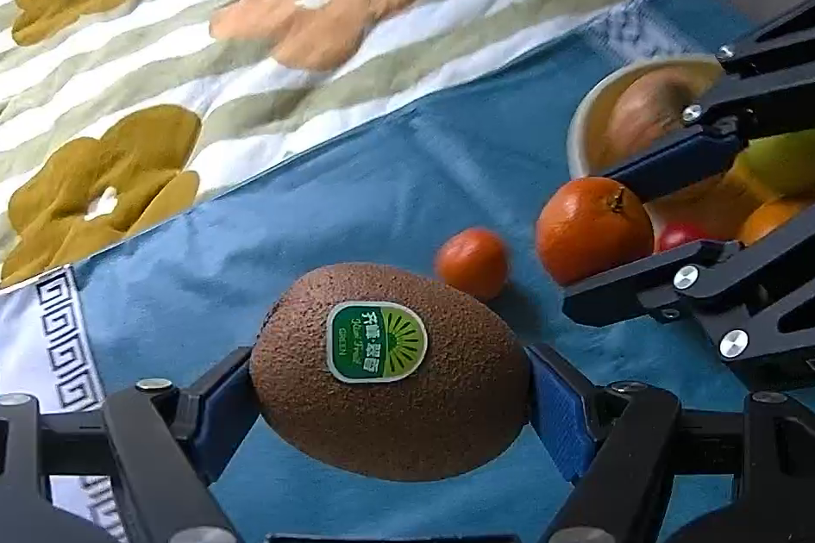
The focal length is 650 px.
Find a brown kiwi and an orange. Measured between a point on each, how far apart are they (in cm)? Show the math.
Brown kiwi: pixel (392, 369), depth: about 12.5 cm
Orange: pixel (593, 229), depth: about 18.3 cm
Gap in the image plane: about 6.4 cm
Depth gap = 18.3 - 12.5 = 5.8 cm
Straight-line distance = sqrt(gap in the image plane^2 + depth gap^2) = sqrt(6.4^2 + 5.8^2) = 8.6 cm
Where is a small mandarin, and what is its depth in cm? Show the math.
Position in the image: (471, 261)
Edges: (443, 244), (508, 278)
Apparent size = sqrt((508 - 443)^2 + (278 - 244)^2) = 73 px
Physical size: about 3.6 cm
Distance = focal length * physical size / apparent size = 650 * 3.6 / 73 = 32.1 cm
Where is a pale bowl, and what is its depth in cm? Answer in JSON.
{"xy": [590, 126], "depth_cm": 35.2}
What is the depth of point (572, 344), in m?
0.298
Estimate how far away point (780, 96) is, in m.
0.159
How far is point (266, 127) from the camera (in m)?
0.723
